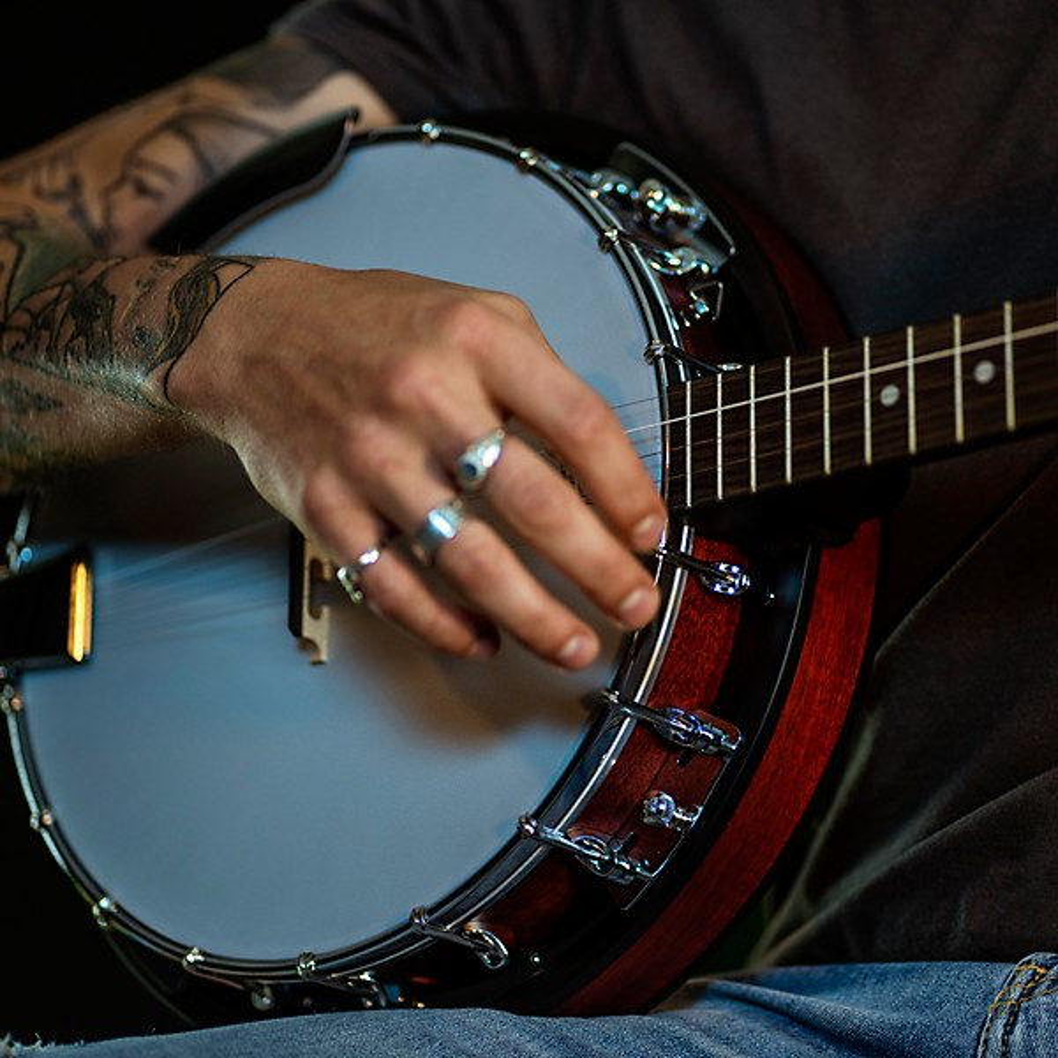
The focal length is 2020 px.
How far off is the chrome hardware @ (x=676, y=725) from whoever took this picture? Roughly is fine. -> Roughly 0.60 m
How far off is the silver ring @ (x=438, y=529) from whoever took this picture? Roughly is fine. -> Roughly 0.55 m
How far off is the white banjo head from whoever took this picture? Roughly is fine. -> Roughly 0.71 m
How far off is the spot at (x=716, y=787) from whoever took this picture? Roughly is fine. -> Roughly 0.62 m
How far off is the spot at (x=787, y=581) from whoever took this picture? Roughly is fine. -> Roughly 0.62 m
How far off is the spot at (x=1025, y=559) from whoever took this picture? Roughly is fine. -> Roughly 0.66 m
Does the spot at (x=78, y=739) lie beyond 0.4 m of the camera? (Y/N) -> Y
